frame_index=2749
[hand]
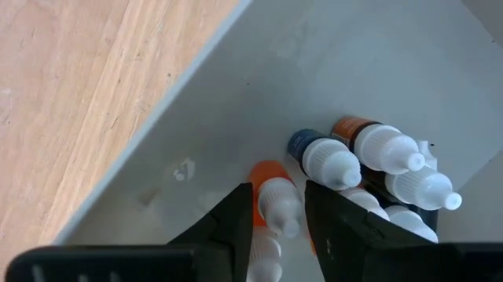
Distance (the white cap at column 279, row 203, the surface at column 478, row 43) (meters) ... 0.126
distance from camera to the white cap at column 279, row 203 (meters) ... 0.091
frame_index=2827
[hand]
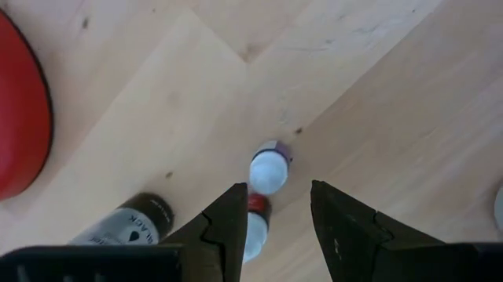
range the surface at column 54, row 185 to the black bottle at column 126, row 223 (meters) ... 0.079
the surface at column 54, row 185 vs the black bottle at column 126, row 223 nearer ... black bottle at column 126, row 223
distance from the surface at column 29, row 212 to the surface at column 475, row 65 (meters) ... 0.286
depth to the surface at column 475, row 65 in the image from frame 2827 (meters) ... 0.124
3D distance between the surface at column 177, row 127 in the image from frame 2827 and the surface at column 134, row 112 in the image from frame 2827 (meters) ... 0.028
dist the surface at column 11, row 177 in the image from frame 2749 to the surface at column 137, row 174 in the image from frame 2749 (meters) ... 0.060
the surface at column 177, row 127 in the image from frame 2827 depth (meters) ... 0.150
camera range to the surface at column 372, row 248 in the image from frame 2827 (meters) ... 0.060
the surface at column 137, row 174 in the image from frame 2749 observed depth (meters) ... 0.123
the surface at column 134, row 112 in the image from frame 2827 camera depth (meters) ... 0.152
